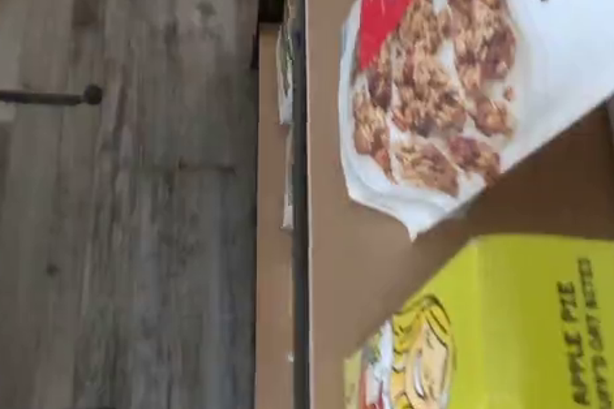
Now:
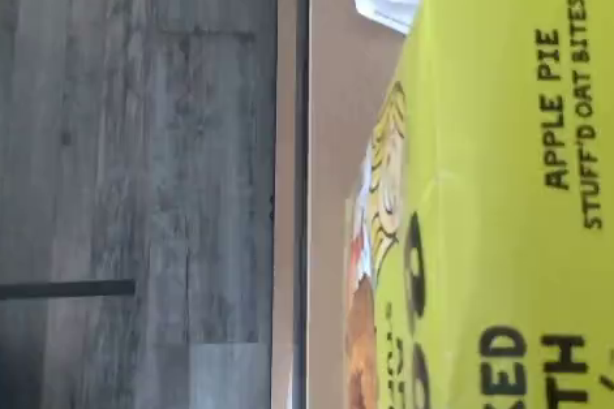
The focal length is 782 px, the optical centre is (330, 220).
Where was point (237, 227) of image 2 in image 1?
[218, 353]
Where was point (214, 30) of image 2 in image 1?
[197, 165]
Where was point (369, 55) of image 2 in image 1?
[361, 233]
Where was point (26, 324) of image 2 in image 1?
out of view
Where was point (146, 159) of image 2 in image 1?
[130, 288]
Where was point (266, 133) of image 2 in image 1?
[246, 261]
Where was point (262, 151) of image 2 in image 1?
[242, 278]
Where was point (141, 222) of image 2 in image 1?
[124, 350]
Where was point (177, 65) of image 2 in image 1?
[162, 198]
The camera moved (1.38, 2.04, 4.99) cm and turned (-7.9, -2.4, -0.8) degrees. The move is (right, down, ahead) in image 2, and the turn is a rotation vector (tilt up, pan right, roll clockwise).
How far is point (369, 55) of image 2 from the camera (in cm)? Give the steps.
In image 1: (361, 233)
Lens distortion: small
Without the rotation = (361, 233) rotated by (7.9, 2.4, 0.8) degrees = (395, 125)
Parallax in y = 125 − 55 = 70 px
Pixels from centre = 125 − 220 = -95 px
Depth = (focal length × move down − pixels from centre × move ahead) / parallax = (782 × 2.04 − (-95) × 4.99) / 70 = (1595.28 − (-474.05)) / 70 = 2069.33 / 70 = 29.6 cm
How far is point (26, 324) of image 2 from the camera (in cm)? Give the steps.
In image 1: out of view, so can't triangulate
Depth ≈ 96.3 cm
